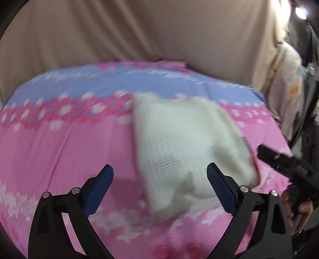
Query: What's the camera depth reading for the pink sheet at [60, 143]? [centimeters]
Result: about 20.0cm
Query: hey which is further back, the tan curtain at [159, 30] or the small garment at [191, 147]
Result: the tan curtain
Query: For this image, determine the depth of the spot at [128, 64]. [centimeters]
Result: about 47.4cm
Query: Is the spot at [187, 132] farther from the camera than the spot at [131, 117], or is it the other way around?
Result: the spot at [131, 117]
